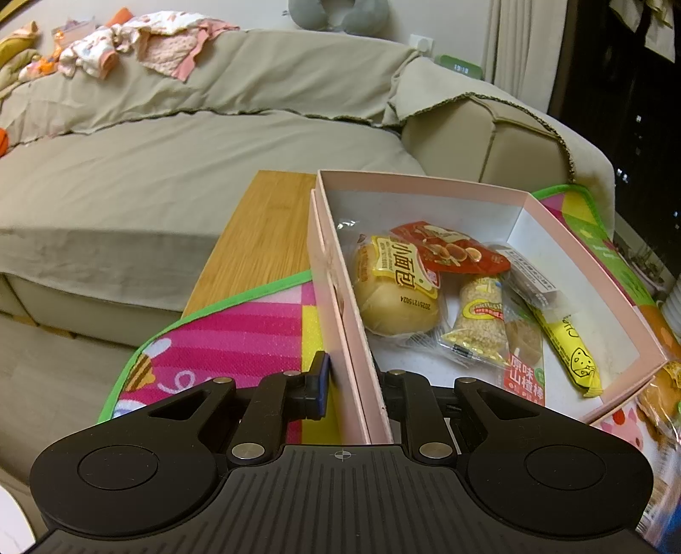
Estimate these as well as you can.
Point (594, 301) lies at roughly 6.7 in from the camera.
Point (181, 164) lies at roughly 19.8 in from the camera.
Point (426, 529) lies at roughly 1.5 in from the camera.
Point (197, 348) lies at roughly 6.3 in from the camera.
Point (381, 70) lies at roughly 30.0 in from the camera.
Point (185, 93) lies at roughly 29.9 in from the camera.
Point (422, 222) appears at a camera distance of 9.4 in.
From point (197, 348) to point (426, 529) it is 6.1 in.
